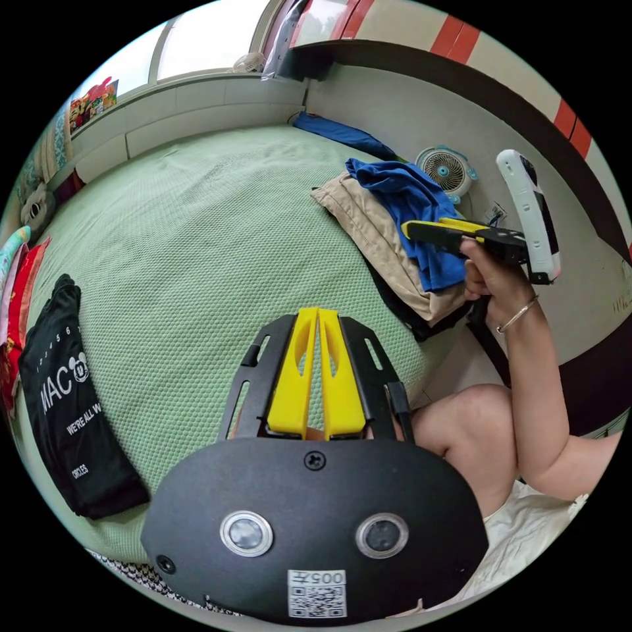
Q: Need to know if the point at (349, 222) is further from the camera than the point at (389, 198).
A: Yes
Q: I want to know how far the point at (410, 376) is from the camera.
A: 33.6 cm
Q: What distance is the point at (215, 306) from the camera at?
A: 30.7 cm
Q: For the point at (194, 198) and the point at (437, 266), which is farther from the camera?
A: The point at (194, 198)
Q: Please tell me the depth of the point at (439, 197) as seen from the camera.
A: 38.0 cm
Q: The point at (410, 376) from the point at (439, 197), distance?
A: 47.9 cm
Q: Tell me the distance between the point at (215, 306) and the point at (437, 266).
A: 42.0 cm
